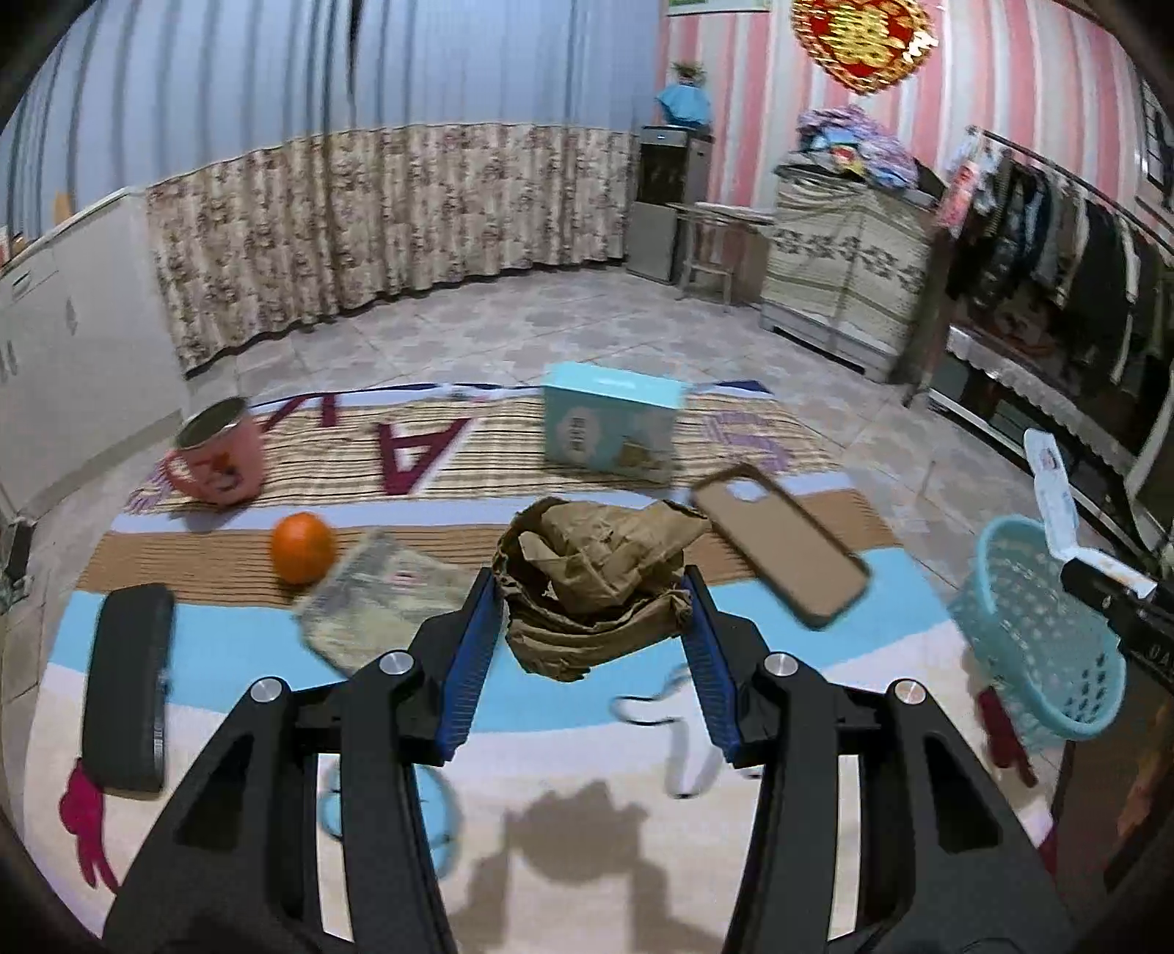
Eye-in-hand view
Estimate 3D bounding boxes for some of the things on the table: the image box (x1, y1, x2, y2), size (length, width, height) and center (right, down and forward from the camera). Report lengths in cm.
1. orange fruit: [270, 511, 337, 586]; [3.8, 3.5, 3.8]; [-18.1, 5.1, 24.8] cm

